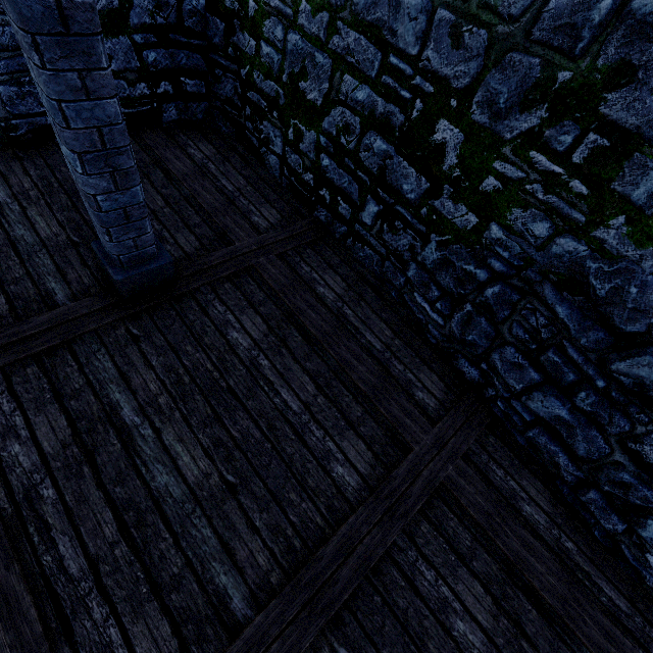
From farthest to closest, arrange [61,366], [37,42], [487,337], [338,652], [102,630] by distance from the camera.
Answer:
[487,337], [61,366], [338,652], [102,630], [37,42]

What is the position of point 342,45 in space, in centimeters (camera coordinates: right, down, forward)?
(15, -273, 317)

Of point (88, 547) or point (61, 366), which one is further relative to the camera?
point (61, 366)

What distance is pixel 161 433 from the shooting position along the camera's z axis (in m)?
2.66

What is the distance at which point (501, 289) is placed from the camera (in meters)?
3.00

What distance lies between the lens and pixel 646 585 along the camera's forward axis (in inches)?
109

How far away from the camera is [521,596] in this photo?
2611mm

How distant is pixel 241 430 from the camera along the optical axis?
281cm

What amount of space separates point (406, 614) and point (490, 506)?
3.75ft

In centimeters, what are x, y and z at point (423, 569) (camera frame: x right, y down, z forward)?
(76, 190, 255)

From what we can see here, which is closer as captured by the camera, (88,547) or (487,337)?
(88,547)

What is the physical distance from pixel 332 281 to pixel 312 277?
245 mm

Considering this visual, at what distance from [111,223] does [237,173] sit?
259 cm

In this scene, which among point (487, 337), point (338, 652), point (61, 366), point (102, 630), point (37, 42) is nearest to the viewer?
point (37, 42)

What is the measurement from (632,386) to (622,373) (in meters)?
0.11

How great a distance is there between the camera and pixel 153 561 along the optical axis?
7.26 feet

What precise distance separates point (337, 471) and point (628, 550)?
2583 millimetres

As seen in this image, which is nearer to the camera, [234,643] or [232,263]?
[234,643]

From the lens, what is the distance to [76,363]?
110 inches

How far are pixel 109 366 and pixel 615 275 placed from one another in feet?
13.4

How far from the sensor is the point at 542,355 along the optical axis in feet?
9.66

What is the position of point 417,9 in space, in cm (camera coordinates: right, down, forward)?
(72, -249, 257)

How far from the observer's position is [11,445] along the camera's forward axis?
238 cm
